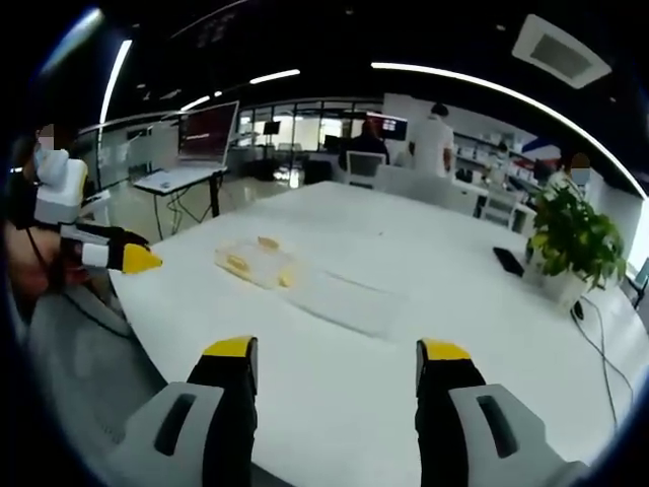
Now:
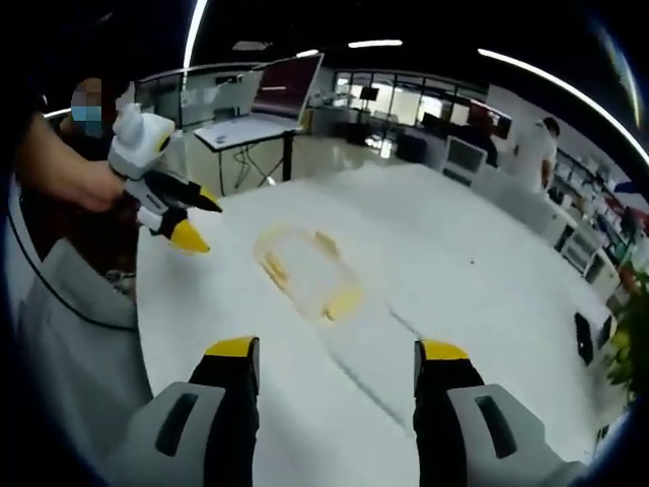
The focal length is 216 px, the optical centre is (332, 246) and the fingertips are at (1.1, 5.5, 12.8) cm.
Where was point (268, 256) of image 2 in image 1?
[228, 257]
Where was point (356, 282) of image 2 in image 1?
[296, 262]
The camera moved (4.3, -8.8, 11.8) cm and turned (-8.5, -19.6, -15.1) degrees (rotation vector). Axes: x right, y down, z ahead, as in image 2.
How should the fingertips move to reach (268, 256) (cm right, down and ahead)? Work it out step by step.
Same point in image 1: (228, 257)
Lens distortion: small
Without the rotation = (228, 257) rotated by (8.5, 19.6, 15.1) degrees = (312, 209)
Shift in y = 209 - 256 = -47 px
Pixels from centre = 209 - 246 = -37 px
Depth = (focal length × move down - pixels from centre × move ahead) / shift = (216 × (-8.8) - (-37) × 11.8) / (-47) = (-1900.8 - (-436.6)) / (-47) = -1464.2 / (-47) = 31.2 cm
Right of the camera ≈ -9.6 cm
Down from the camera ≈ 1.4 cm
From the fingertips = (right, down, depth) - fingertips = (-9.6, 1.4, 31.2) - (1.1, 5.5, 12.8) = (-10.7, -4.1, 18.4) cm
Between the fingers? no
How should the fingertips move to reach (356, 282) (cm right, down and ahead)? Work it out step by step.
Same point in image 1: (296, 262)
Lens distortion: small
Without the rotation = (296, 262) rotated by (8.5, 19.6, 15.1) degrees = (371, 230)
Shift in y = 230 - 282 = -52 px
Pixels from centre = 230 - 246 = -16 px
Depth = (focal length × move down - pixels from centre × move ahead) / shift = (216 × (-8.8) - (-16) × 11.8) / (-52) = (-1900.8 - (-188.8)) / (-52) = -1712 / (-52) = 32.9 cm
Right of the camera = (x - centre x) × depth / focal length = (356 - 332) × 32.9 / 216 = 3.7 cm
Down from the camera = (y - centre y) × depth / focal length = (282 - 246) × 32.9 / 216 = 5.5 cm
From the fingertips = (right, down, depth) - fingertips = (3.7, 5.5, 32.9) - (1.1, 5.5, 12.8) = (2.6, 0.0, 20.1) cm
Between the fingers? no
